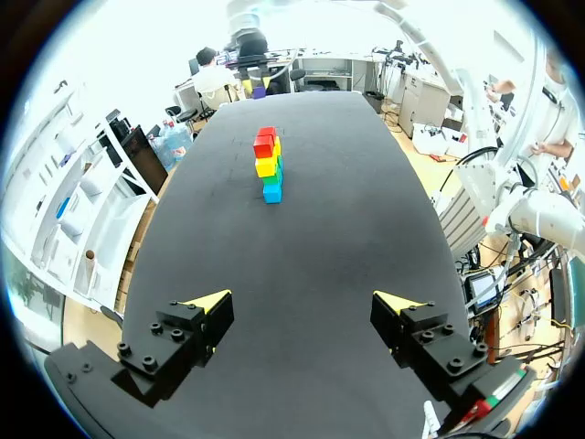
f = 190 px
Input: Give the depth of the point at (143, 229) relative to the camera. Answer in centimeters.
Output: approximately 135.4 cm
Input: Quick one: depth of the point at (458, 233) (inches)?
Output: approximately 21.3 in
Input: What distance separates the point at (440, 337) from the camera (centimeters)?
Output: approximately 5.1 cm
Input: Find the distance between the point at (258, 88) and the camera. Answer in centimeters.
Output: approximately 37.5 cm
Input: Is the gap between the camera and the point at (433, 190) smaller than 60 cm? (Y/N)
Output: N
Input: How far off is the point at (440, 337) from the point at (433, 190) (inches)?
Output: approximately 69.5 in
